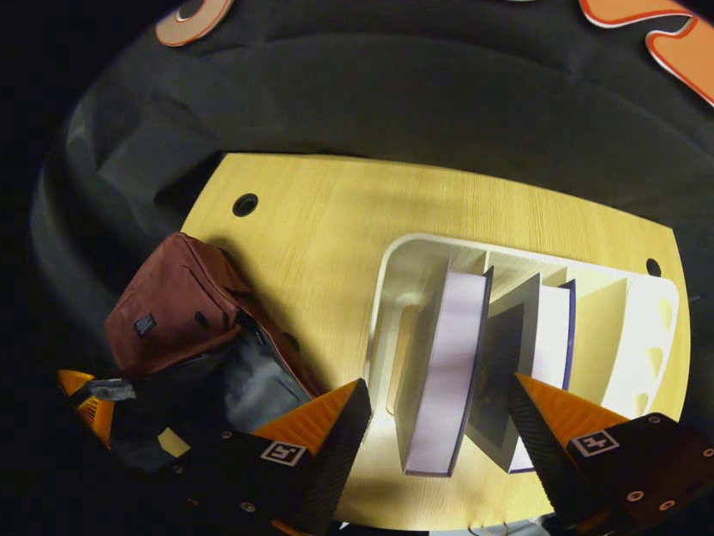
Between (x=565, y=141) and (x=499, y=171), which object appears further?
(x=499, y=171)

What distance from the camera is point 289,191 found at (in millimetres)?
482

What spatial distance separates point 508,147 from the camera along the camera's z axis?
1.011 feet

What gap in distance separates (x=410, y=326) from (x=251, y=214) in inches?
13.80

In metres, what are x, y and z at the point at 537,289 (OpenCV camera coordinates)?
(0.114, 0.016, 0.149)

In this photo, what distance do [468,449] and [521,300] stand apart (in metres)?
0.286

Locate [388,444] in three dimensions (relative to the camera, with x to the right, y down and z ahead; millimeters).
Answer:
(24, 271, 305)

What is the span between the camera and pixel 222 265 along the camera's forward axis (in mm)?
372

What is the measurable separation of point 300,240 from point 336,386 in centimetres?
25.5

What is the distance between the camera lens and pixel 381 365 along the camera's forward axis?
34.8cm

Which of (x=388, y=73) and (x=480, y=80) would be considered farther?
(x=388, y=73)

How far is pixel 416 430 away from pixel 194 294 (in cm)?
32.7

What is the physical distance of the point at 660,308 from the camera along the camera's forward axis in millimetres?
163

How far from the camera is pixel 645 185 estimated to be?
23.6 centimetres

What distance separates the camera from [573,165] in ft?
0.950

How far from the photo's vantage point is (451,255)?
0.787 ft

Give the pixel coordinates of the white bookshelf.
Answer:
(392, 292)

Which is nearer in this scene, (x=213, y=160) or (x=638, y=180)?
(x=638, y=180)
